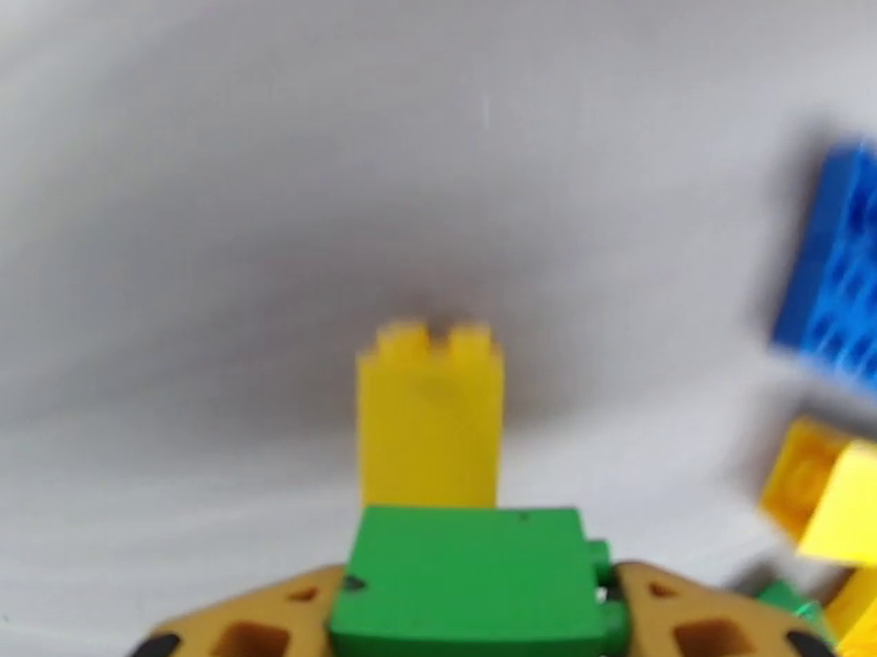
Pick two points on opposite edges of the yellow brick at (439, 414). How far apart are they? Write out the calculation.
Real span ≈ 3.2 cm
Endpoints: (358, 414), (501, 414)
Span in pixels = 501 - 358 = 143 px
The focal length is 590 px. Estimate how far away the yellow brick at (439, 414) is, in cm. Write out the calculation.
Depth = focal length · real span / span in pixels = 590 · 3.2 / 143 = 13.2 cm
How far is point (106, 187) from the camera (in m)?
0.156
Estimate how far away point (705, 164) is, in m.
0.149
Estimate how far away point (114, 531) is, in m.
0.166
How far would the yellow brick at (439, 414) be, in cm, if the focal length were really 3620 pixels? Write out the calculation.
Depth = focal length · real span / span in pixels = 3620 · 3.2 / 143 = 81.0 cm
